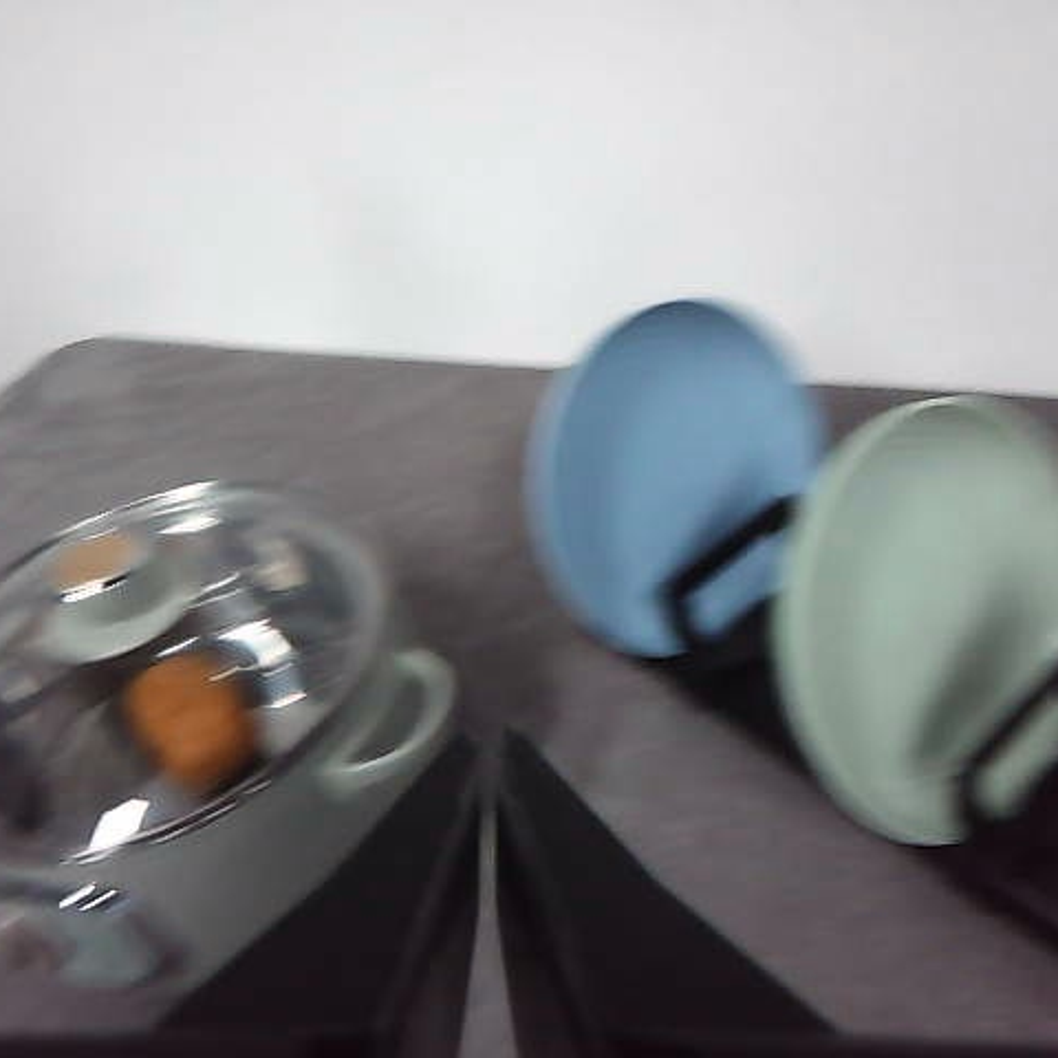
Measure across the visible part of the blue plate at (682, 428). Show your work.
Physical span ≈ 18.8 cm
Edge pixels: (558, 594), (756, 332)
Apparent span = √((756 - 558)² + (594 - 332)²) = 328 px
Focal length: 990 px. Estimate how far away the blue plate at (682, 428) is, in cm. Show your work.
Distance from the camera = focal length · physical span / apparent span = 990 · 18.8 / 328 = 56.7 cm
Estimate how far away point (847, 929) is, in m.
0.455
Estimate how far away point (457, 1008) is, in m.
0.102
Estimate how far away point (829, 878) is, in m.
0.474
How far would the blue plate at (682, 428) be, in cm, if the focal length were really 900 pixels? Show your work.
Distance from the camera = focal length · physical span / apparent span = 900 · 18.8 / 328 = 51.6 cm
